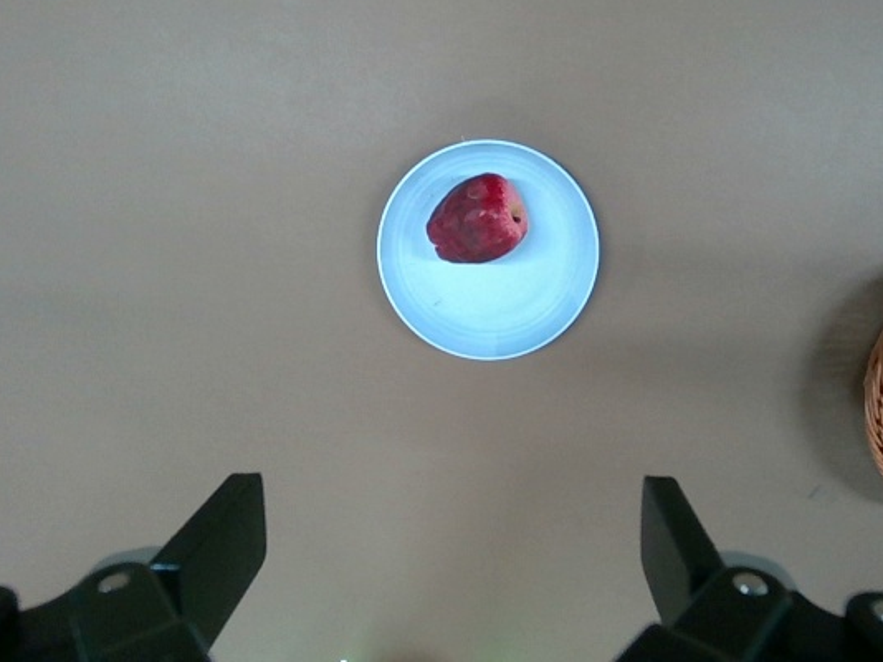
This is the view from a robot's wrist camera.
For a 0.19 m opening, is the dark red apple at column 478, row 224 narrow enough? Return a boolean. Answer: True
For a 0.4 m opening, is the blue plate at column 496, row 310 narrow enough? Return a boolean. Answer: True
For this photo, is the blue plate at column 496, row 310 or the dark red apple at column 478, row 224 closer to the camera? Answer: The dark red apple
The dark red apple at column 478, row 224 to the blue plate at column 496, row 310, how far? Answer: 0.112 m
